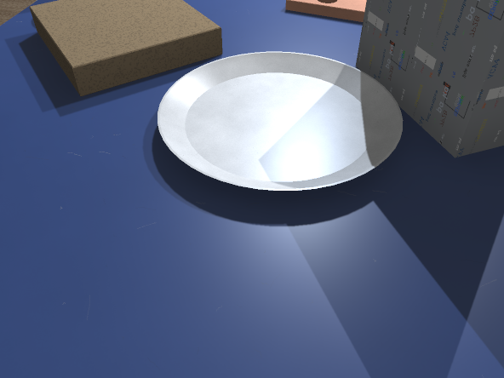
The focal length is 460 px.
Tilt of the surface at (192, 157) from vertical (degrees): 60
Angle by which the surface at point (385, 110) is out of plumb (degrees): 60
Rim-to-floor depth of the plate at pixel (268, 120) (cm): 1
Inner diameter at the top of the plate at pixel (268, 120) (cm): 17
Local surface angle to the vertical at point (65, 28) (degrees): 90
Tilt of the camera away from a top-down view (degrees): 46
